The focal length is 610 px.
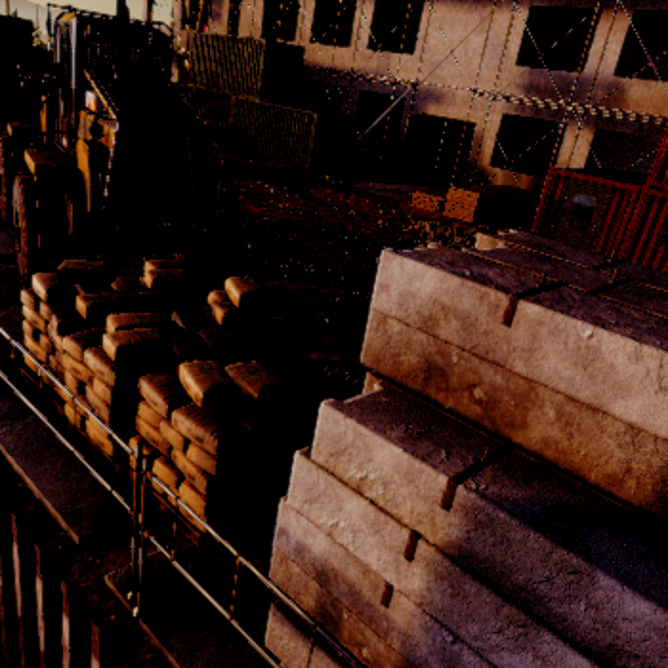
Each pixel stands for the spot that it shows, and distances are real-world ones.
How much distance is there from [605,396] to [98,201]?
23.3ft

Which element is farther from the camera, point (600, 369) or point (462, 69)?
point (462, 69)

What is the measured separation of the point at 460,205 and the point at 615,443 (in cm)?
1934

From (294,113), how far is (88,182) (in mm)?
20568

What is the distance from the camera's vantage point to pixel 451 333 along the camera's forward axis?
136 inches

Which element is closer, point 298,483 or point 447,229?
point 298,483

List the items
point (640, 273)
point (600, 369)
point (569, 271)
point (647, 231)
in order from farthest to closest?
point (647, 231)
point (640, 273)
point (569, 271)
point (600, 369)

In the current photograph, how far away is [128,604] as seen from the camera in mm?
4534

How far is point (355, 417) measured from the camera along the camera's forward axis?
3298 millimetres

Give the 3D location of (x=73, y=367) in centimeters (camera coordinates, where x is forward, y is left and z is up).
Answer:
(607, 266, -35)

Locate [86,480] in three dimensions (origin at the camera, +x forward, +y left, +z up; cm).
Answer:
(579, 241, -143)

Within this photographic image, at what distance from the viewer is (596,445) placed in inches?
119

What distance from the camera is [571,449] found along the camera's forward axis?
3.11m

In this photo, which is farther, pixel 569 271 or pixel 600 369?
pixel 569 271

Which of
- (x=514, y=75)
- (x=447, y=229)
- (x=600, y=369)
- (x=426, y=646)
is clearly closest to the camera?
(x=600, y=369)

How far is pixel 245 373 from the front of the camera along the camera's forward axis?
5530 mm

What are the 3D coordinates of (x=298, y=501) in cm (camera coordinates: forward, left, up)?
(361, 22, -100)

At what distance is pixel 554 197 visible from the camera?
17.6 meters

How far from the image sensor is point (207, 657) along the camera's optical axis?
4.24m

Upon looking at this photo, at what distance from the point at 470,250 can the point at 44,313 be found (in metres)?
4.99

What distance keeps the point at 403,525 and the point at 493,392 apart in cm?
87

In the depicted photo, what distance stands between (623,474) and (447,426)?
872 millimetres

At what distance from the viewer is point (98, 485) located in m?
5.74
